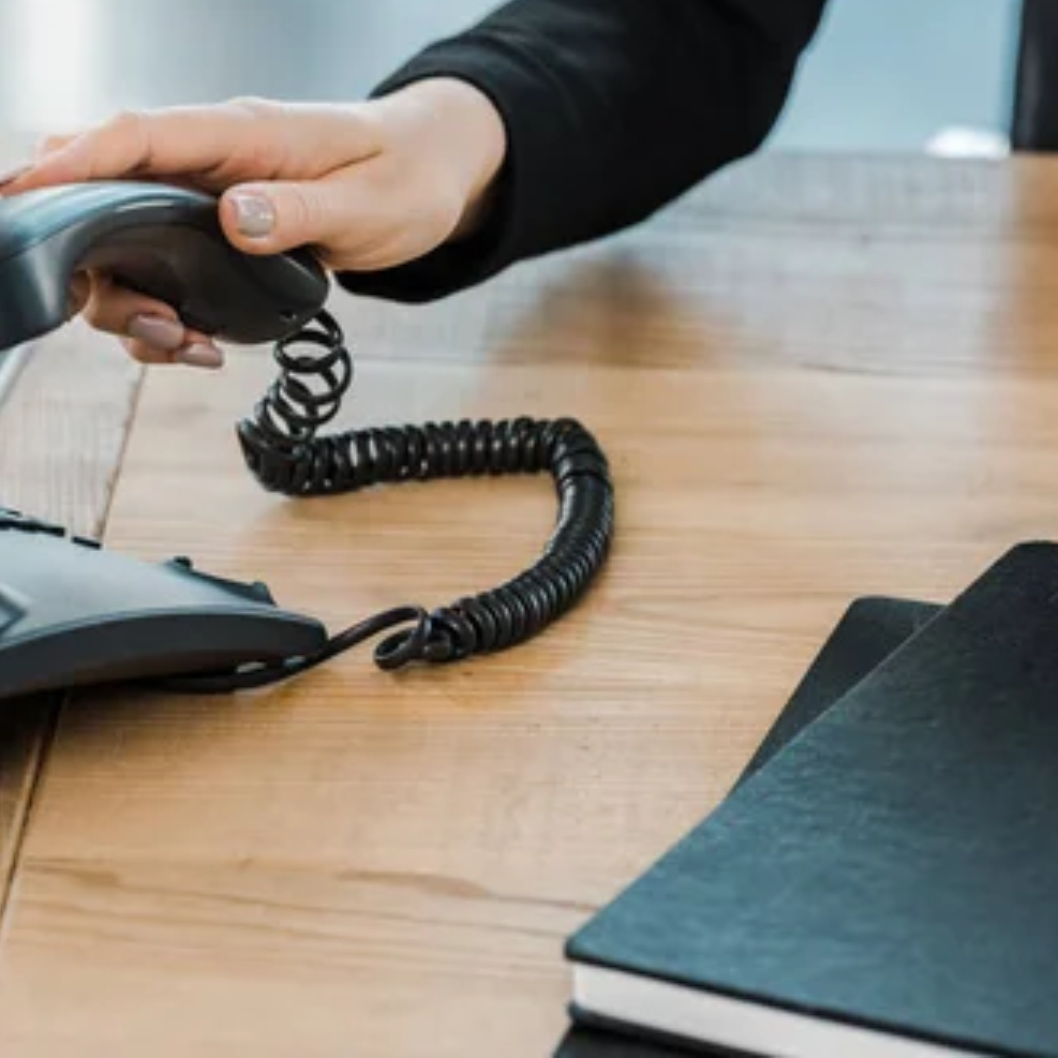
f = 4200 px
**pixel <426, 326> vs pixel <525, 741>, which is further away**
Pixel <426, 326>

**What's the range from the camera to the coiled telephone cord? (Unit: m)**
Approx. 1.26 m

**Depth reading at pixel <545, 40>? (Unit: m)**
Approx. 1.40 m

**Estimate the camera's range to pixel <924, 278>. (Unit: m)**
Approx. 1.39 m

